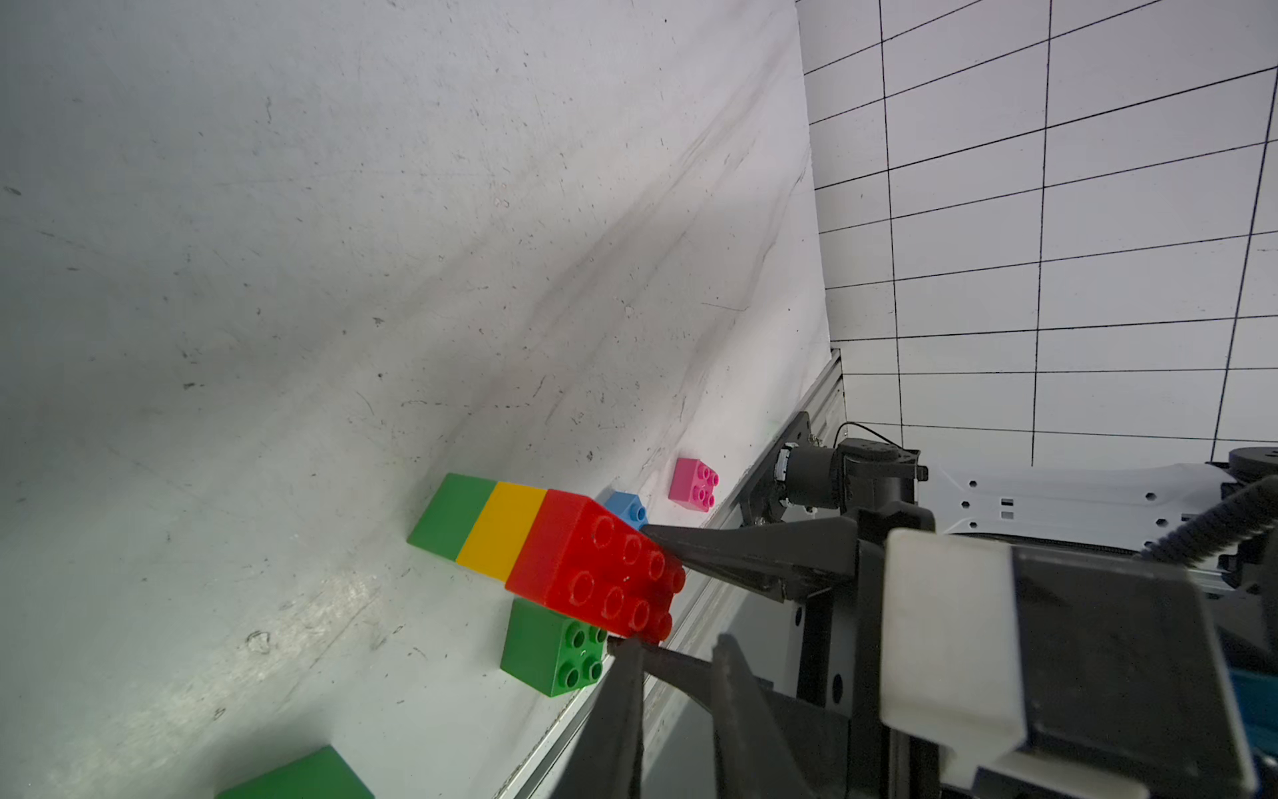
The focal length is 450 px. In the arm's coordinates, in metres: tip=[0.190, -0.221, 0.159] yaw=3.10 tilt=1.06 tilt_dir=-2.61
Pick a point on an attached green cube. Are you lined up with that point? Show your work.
Attached green cube: pixel (446, 525)
Where the gripper would land if it went straight down: (361, 548)
Offset right in the picture ≈ 0.020 m
Offset up in the picture ≈ 0.008 m
Picture right, in the arm's axes = (cos(yaw), sin(yaw)) = (cos(3.10), sin(3.10)) = (-0.999, 0.042)
Picture up, in the arm's axes = (-sin(yaw), cos(yaw)) = (-0.042, -0.999)
Move = offset right × picture right + offset up × picture up = 0.020 × (-0.999, 0.042) + 0.008 × (-0.042, -0.999) = (-0.020, -0.007) m
Target = tip + move = (0.190, -0.221) + (-0.020, -0.007) = (0.170, -0.228) m
Distance to move = √((-0.020)² + (-0.007)²) = 0.021 m
Lined up (within 0.02 m)? 0.021 ≥ 0.02, so no
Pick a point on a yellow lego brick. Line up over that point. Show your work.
Yellow lego brick: pixel (503, 525)
Where the gripper would land if it went straight down: (361, 548)
Offset right in the picture ≈ 0.020 m
Offset up in the picture ≈ 0.012 m
Picture right, in the arm's axes = (cos(yaw), sin(yaw)) = (cos(3.10), sin(3.10)) = (-0.999, 0.042)
Picture up, in the arm's axes = (-sin(yaw), cos(yaw)) = (-0.042, -0.999)
Move = offset right × picture right + offset up × picture up = 0.020 × (-0.999, 0.042) + 0.012 × (-0.042, -0.999) = (-0.020, -0.011) m
Target = tip + move = (0.190, -0.221) + (-0.020, -0.011) = (0.170, -0.232) m
Distance to move = √((-0.020)² + (-0.011)²) = 0.023 m
Lined up before the move (within 0.02 m)? 0.023 ≥ 0.02, so no
